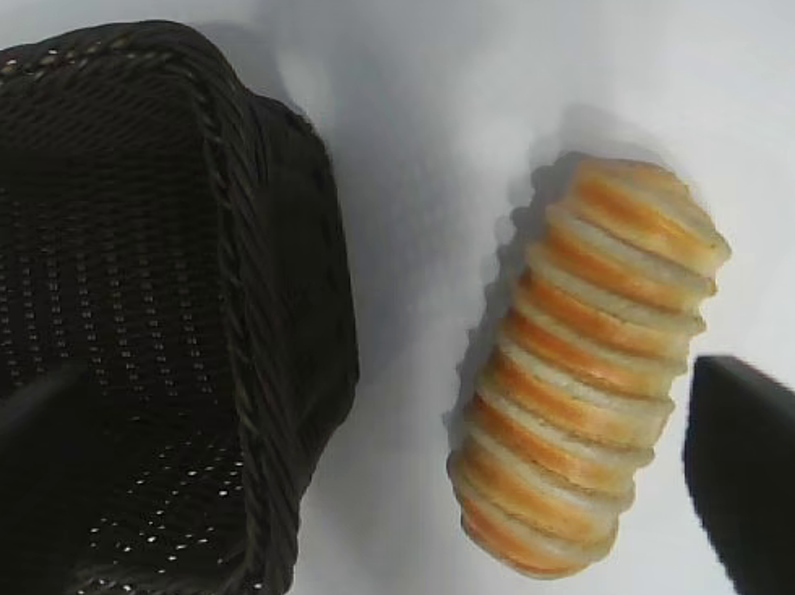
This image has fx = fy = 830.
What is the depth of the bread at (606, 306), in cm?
27.1
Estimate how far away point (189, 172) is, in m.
0.358
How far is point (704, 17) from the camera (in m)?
0.284
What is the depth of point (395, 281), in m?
0.333
